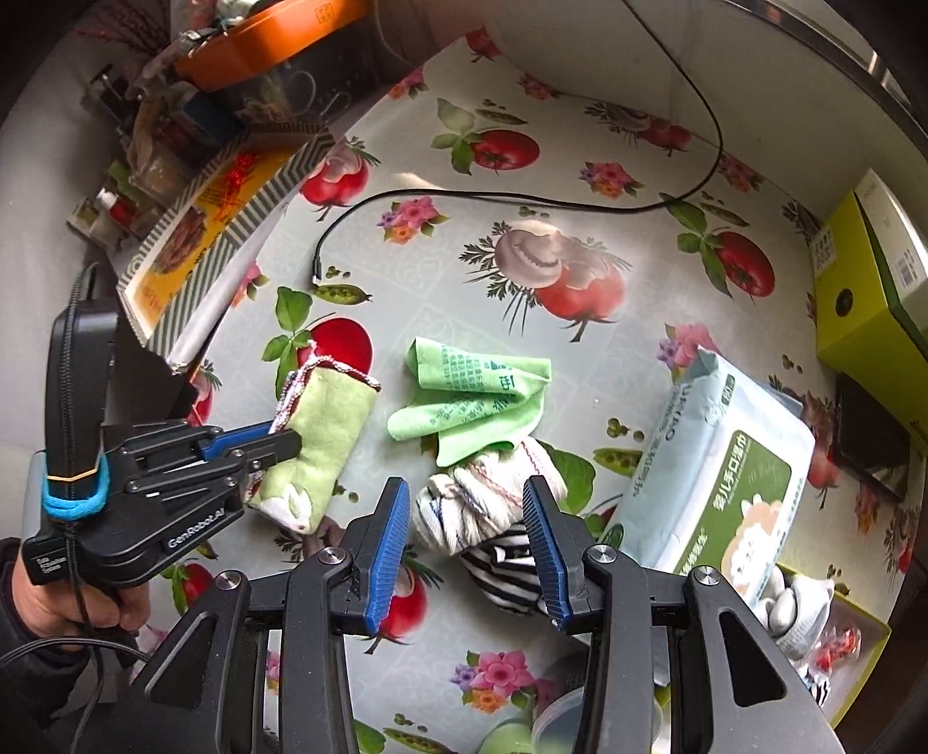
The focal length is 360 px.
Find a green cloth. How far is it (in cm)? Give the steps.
Pixel: (478, 401)
Edges: (413, 399), (539, 420)
Size in pixels = √((539 - 413)² + (420 - 399)²) = 128 px
Real size ≈ 8.0 cm
Distance = focal length · real size / size in pixels = 360 · 8.0 / 128 = 22.5 cm
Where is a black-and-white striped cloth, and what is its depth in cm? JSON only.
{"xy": [500, 564], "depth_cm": 17.6}
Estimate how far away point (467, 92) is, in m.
0.29
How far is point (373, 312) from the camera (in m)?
0.26
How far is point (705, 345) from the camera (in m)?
0.21
